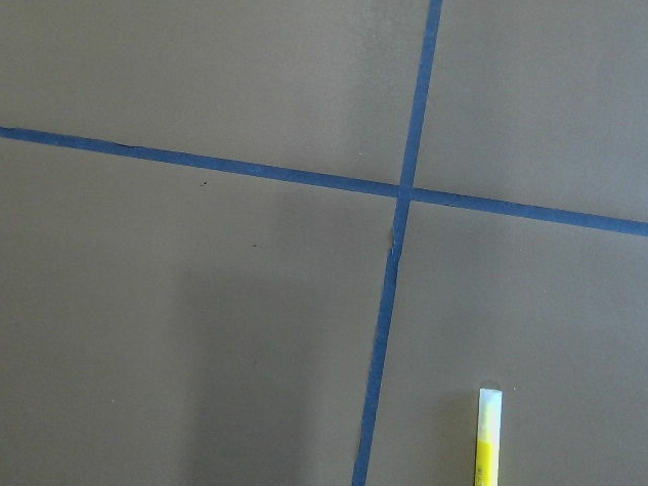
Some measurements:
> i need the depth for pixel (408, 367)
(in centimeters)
36.1 cm.
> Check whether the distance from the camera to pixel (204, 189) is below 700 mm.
Yes.
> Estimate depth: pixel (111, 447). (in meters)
0.369 m.
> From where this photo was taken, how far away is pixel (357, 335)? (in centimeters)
36.5 cm.
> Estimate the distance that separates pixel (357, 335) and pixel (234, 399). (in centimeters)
10.7 cm.
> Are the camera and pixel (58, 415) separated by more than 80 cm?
No.
